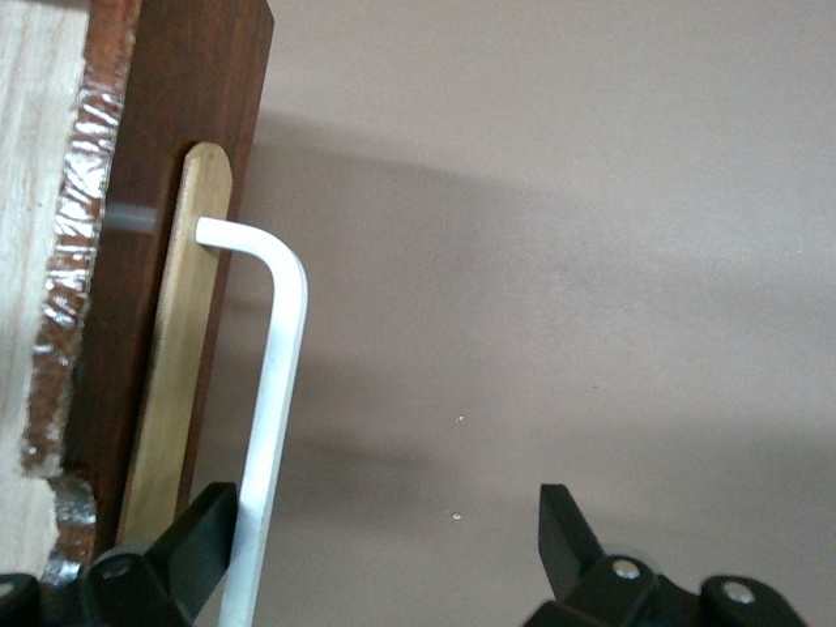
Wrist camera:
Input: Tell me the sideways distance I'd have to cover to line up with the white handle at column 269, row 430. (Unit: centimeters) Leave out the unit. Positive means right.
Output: -3.1
